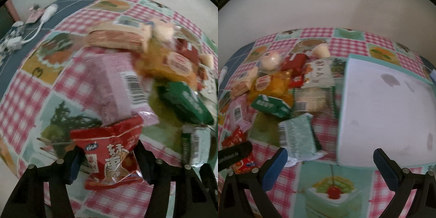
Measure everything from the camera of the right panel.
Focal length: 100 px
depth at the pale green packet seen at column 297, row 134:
0.133 meters
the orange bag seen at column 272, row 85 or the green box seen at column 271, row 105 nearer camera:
the green box
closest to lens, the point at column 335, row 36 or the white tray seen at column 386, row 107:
the white tray seen at column 386, row 107
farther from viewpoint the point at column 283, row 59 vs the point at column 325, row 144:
the point at column 283, row 59
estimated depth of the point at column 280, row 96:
0.170 meters
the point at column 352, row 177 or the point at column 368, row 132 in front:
the point at column 352, row 177
